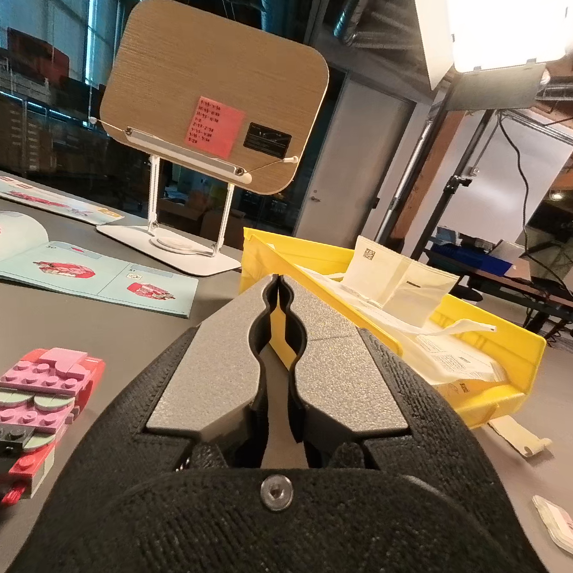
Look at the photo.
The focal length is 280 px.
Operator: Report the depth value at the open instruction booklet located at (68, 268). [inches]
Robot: Approx. 12 inches
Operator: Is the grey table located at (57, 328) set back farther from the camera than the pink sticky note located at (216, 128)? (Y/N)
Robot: N
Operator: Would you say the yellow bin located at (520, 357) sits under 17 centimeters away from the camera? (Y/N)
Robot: N
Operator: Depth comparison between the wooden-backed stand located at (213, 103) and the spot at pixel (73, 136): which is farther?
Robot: The spot at pixel (73, 136)
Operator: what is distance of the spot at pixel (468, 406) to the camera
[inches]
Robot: Approx. 8 inches
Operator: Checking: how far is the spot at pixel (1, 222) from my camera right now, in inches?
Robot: Approx. 12 inches
